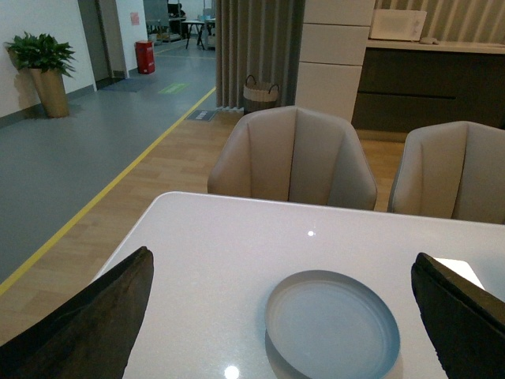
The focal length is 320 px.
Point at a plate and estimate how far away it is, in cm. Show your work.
Location: (330, 325)
Endpoints: (266, 324), (396, 324)
Span in the image = 396 − 266 = 130 px
Real span ≈ 19.4 cm
Distance from the camera = focal length × real span / span in the image = 320 × 19.4 / 130 = 47.8 cm
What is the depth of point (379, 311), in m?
0.500
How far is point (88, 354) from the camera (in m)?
0.068
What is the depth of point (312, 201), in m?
0.962
